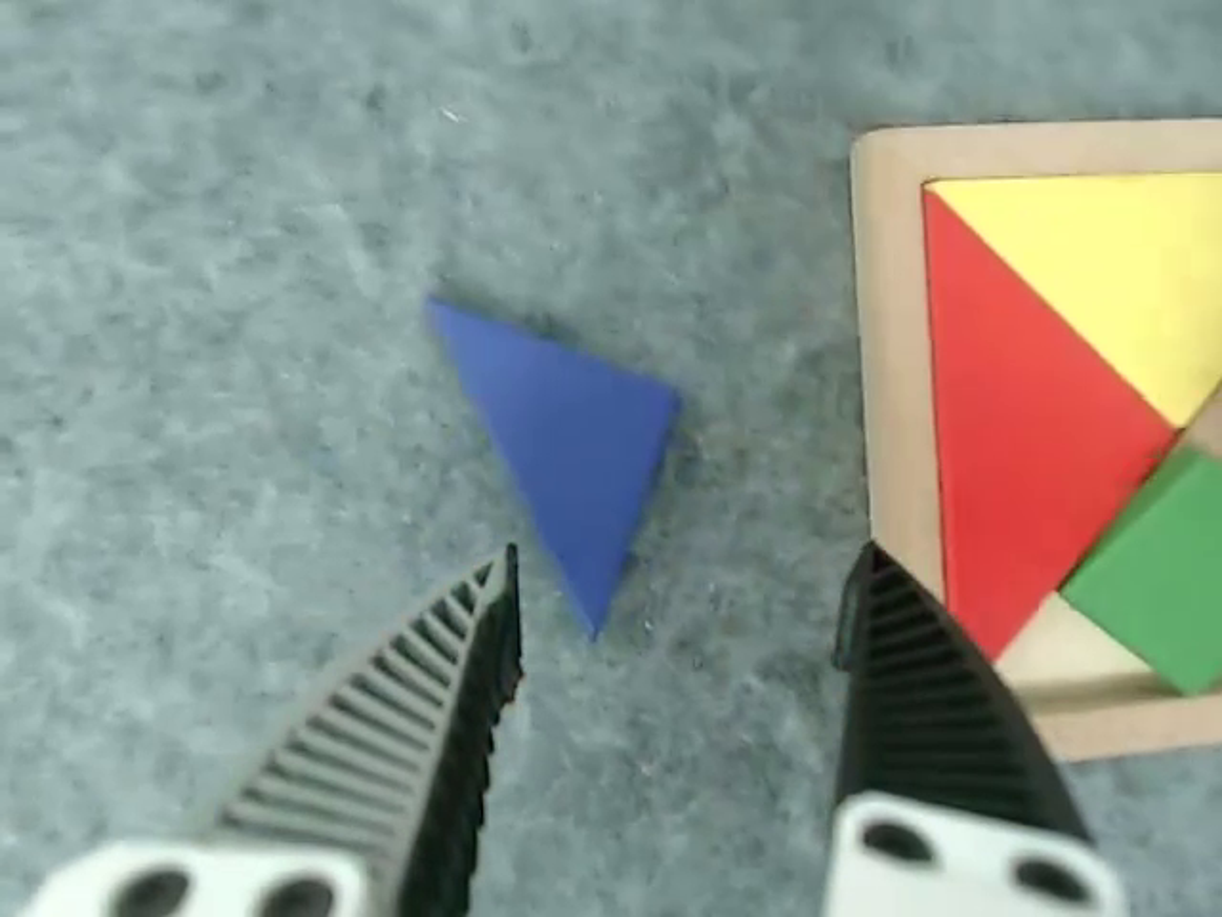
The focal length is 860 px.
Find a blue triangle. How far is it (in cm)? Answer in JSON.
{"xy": [562, 432], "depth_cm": 15.1}
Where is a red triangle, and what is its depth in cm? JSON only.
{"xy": [1012, 461], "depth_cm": 16.3}
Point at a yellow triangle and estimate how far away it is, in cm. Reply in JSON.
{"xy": [1108, 268], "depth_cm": 16.5}
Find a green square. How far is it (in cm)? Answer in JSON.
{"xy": [1156, 572], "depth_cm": 16.4}
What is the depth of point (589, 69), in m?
0.161
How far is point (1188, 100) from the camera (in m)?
0.176
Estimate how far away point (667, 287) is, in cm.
16.3
